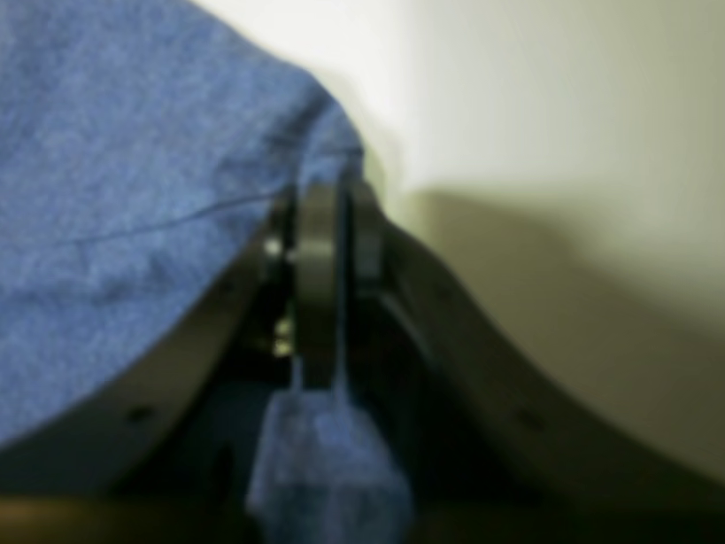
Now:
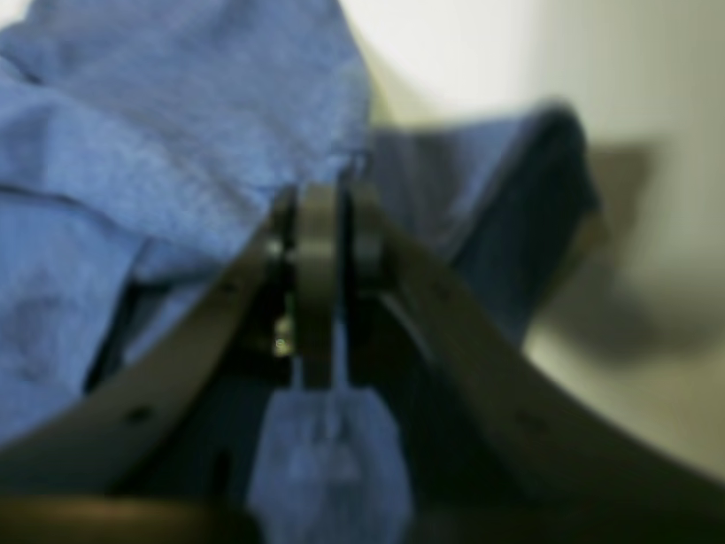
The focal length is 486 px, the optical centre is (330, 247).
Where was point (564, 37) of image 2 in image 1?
hidden
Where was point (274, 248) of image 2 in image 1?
on the gripper
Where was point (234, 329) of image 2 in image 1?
on the gripper
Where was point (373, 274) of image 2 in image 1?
on the gripper
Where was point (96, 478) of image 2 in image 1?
on the gripper
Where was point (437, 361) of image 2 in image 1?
on the gripper
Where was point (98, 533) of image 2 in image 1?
on the gripper
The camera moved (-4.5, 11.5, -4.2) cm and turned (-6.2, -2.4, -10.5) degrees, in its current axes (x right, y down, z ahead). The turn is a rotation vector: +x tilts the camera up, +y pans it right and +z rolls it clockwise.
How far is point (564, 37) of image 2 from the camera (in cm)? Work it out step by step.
Match in image 1: hidden, so can't triangulate
Estimated depth ≈ 16.4 cm
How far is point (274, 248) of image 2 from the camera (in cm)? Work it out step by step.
Match in image 1: it moves with the camera, so can't triangulate
Estimated depth ≈ 9.2 cm
